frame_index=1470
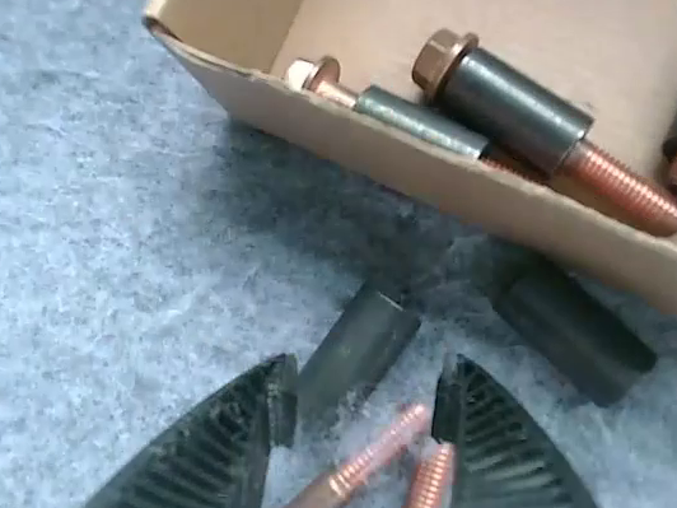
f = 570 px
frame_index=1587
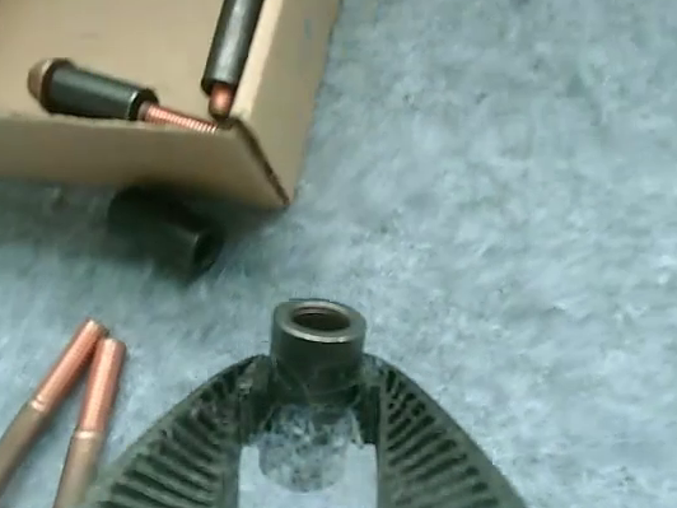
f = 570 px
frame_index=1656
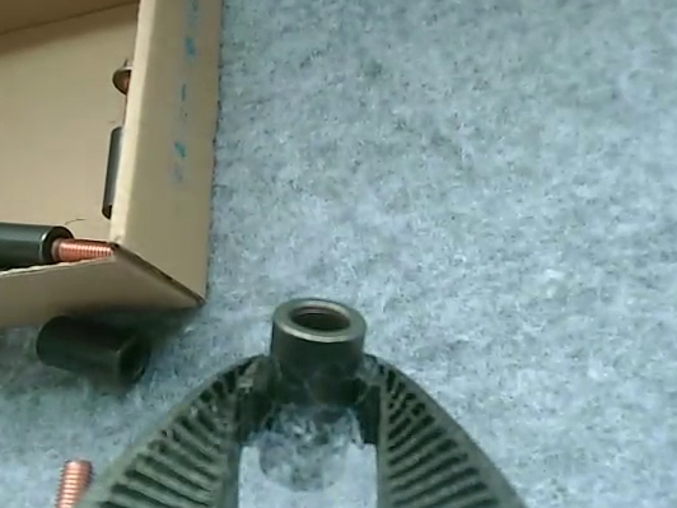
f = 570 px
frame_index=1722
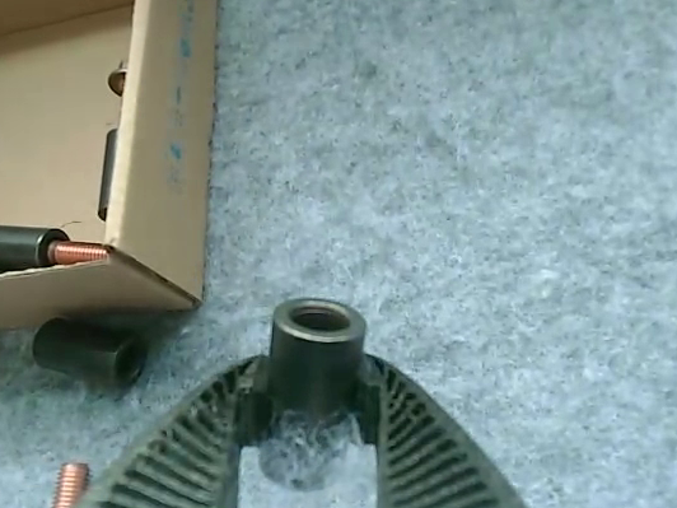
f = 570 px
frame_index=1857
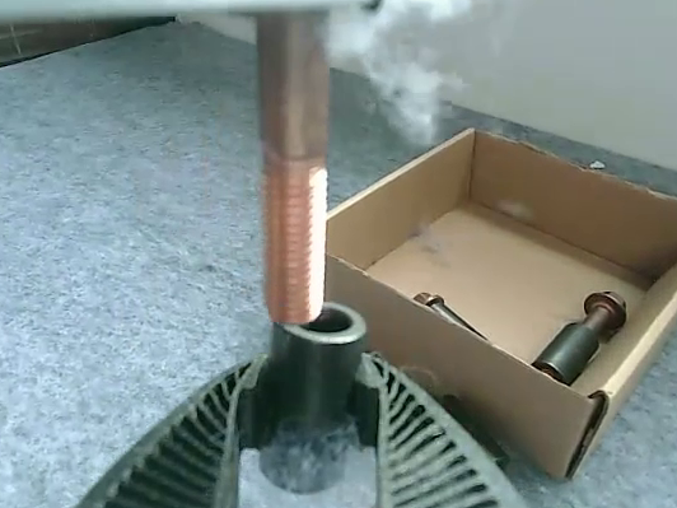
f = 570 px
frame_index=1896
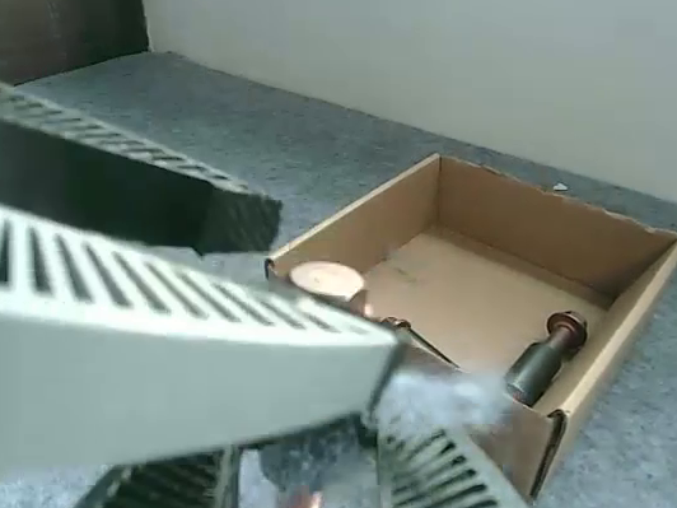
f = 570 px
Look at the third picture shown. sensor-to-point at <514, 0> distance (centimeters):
21.6
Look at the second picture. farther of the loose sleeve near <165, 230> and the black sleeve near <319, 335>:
loose sleeve
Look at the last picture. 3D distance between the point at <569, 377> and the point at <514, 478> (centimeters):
4.8
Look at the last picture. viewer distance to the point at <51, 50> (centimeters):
69.9
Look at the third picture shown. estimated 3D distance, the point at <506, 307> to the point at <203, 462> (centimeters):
11.5
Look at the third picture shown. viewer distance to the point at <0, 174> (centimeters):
25.0
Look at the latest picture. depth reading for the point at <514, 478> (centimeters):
22.3
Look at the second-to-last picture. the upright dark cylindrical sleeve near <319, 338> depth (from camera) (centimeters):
9.9
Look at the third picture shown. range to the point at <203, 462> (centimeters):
8.8
